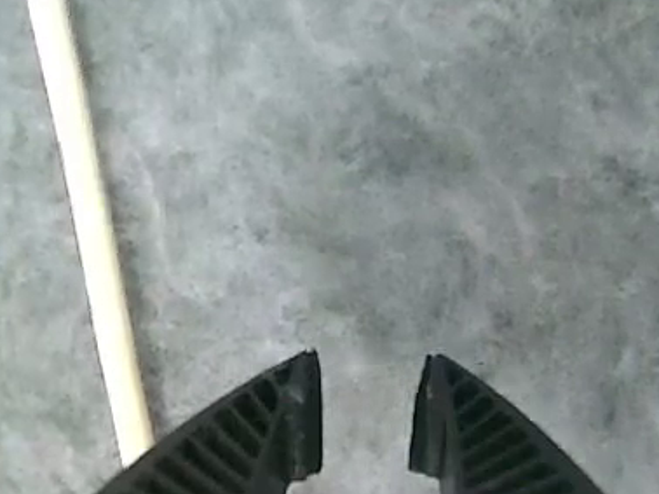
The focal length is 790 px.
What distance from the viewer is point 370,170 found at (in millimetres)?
136

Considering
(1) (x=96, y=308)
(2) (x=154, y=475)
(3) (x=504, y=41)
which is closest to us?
(2) (x=154, y=475)

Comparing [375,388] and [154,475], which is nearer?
[154,475]

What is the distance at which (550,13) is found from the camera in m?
0.12

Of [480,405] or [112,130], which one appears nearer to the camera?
[480,405]

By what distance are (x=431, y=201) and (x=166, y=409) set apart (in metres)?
0.06

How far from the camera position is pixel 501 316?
0.13m

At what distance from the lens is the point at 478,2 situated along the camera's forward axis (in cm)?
12.7

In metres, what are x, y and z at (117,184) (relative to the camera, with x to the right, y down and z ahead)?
(-0.039, -0.012, 0.147)

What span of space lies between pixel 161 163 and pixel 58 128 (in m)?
0.02

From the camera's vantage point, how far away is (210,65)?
0.14m

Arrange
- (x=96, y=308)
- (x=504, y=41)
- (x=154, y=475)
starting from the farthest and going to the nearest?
(x=96, y=308), (x=504, y=41), (x=154, y=475)

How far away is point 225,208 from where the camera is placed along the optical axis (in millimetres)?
143

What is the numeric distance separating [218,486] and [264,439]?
0.01 m

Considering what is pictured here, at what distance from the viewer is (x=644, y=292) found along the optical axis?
4.99 inches

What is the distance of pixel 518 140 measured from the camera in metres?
0.13

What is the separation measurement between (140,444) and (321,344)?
0.134 feet

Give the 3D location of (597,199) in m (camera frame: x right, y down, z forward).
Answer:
(0.043, -0.008, 0.127)

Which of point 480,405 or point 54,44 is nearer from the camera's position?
point 480,405

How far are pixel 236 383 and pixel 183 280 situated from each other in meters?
0.02

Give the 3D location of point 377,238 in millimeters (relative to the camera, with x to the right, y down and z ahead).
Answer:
(8, -2, 137)

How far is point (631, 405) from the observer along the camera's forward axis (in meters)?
0.13

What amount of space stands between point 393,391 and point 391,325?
12 mm
